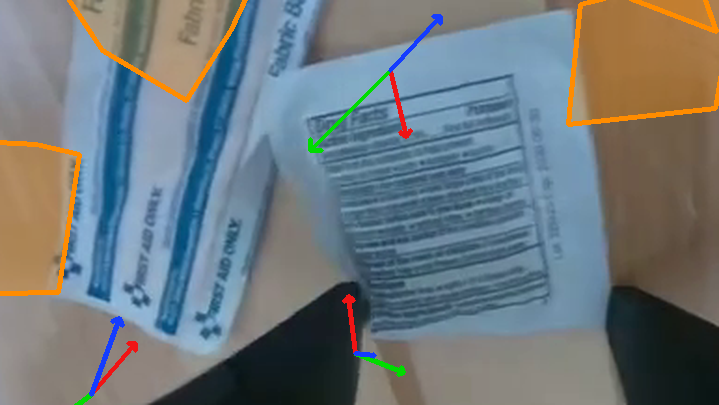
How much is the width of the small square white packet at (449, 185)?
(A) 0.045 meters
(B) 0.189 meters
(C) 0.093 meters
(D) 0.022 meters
(A)
